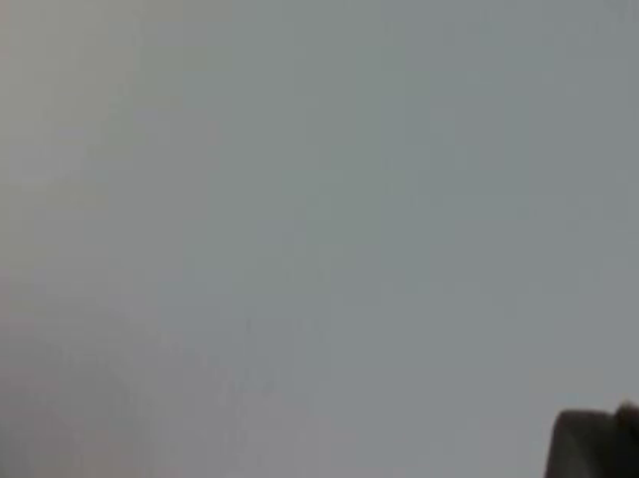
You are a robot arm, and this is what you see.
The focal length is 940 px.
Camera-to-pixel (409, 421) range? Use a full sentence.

Seen from the camera, pixel (409, 421) lies at a depth of 396 mm.

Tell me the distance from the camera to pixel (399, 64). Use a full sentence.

The distance between the camera and pixel (399, 64) comes out to 472 mm.

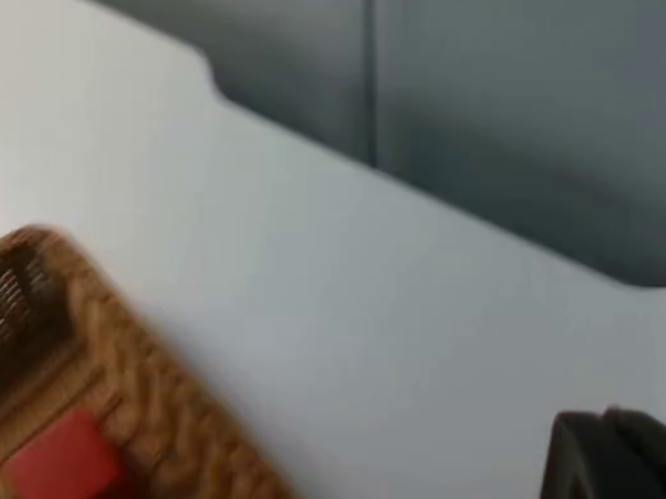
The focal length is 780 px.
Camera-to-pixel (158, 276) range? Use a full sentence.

Seen from the camera, pixel (158, 276) lies at a depth of 564 mm.

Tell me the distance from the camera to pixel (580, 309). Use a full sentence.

The distance between the camera and pixel (580, 309) comes out to 521 mm.

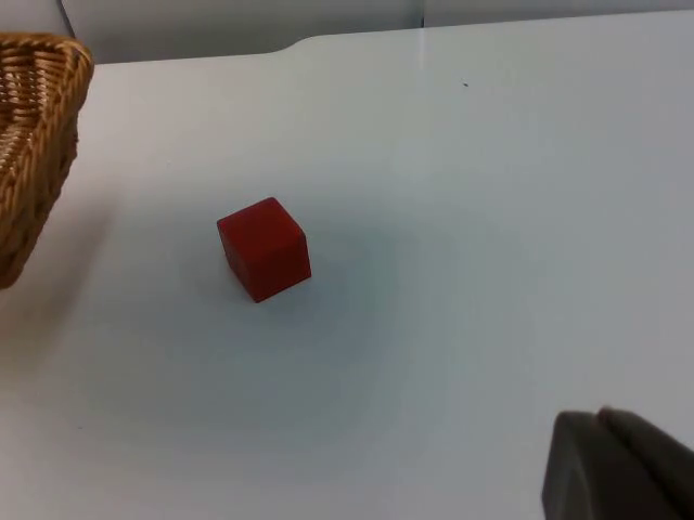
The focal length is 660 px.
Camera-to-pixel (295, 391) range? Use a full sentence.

Seen from the camera, pixel (295, 391) lies at a depth of 449 mm.

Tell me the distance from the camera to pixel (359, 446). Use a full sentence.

The distance between the camera and pixel (359, 446) comes out to 419 mm.

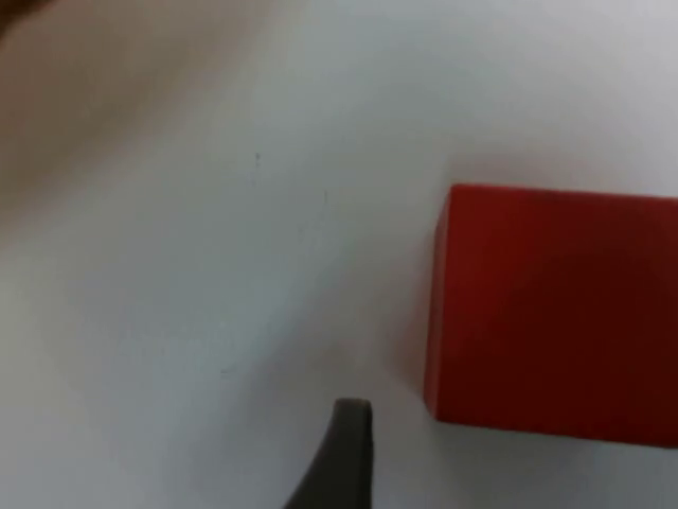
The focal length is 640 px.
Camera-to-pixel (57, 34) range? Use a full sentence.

Seen from the camera, pixel (57, 34) lies at a depth of 204 mm.

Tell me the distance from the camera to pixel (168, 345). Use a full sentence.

The distance between the camera and pixel (168, 345) comes out to 185 mm.

